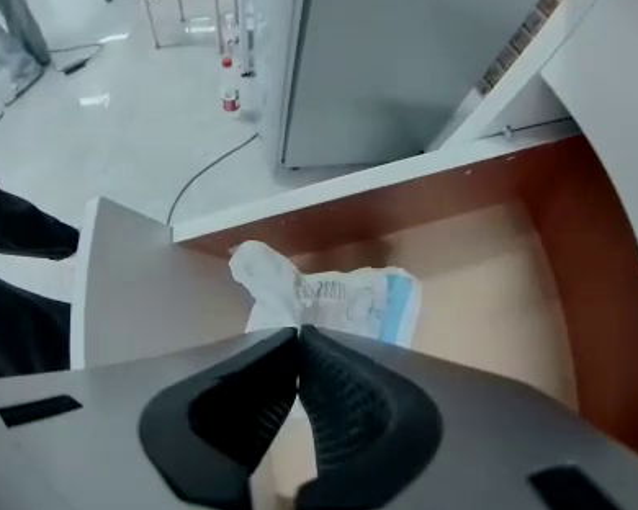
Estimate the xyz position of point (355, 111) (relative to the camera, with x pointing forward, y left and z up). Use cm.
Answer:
(61.1, -11.0, 39.2)

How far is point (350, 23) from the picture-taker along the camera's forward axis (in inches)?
13.46

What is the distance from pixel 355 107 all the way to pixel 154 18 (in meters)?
1.582

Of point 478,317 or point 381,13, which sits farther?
point 381,13

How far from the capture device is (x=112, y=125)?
0.726 m

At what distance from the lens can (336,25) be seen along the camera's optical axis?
0.341 m

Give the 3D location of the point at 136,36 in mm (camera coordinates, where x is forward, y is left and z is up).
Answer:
(848, 1053, 1215)

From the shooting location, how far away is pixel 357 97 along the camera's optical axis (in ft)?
1.817

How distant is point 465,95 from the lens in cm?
61.4

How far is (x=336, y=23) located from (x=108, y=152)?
3.060 ft

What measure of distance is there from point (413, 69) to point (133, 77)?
1228mm

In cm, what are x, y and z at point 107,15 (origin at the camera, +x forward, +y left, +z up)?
(84.1, 147.8, 159.6)

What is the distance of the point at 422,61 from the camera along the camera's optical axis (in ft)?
1.521

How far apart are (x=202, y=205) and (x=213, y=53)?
878 mm

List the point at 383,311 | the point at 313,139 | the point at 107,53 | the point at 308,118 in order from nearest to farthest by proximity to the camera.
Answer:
the point at 383,311, the point at 308,118, the point at 313,139, the point at 107,53

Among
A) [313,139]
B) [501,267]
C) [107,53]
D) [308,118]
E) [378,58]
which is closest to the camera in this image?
[501,267]

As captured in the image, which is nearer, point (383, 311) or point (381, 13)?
point (383, 311)

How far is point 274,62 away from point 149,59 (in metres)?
1.015

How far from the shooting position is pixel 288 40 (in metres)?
0.355

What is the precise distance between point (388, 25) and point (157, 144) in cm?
86.8

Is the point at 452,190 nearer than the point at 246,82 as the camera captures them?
Yes

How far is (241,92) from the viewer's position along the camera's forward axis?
89.8 cm

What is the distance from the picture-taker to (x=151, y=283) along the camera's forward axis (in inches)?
5.83
